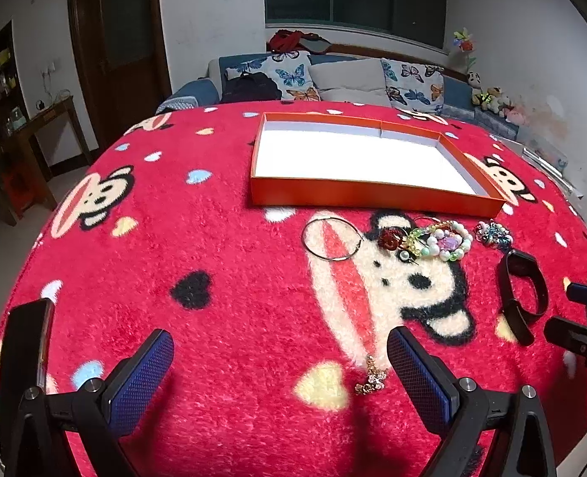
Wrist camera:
line length the red plush cartoon-monkey blanket at x=216, y=214 to point x=243, y=39: 199.4cm.
lens-to-red plush cartoon-monkey blanket at x=216, y=214 distance: 23.1cm.
the small gold charm at x=371, y=376 or the empty orange box at x=363, y=193 in front: The small gold charm.
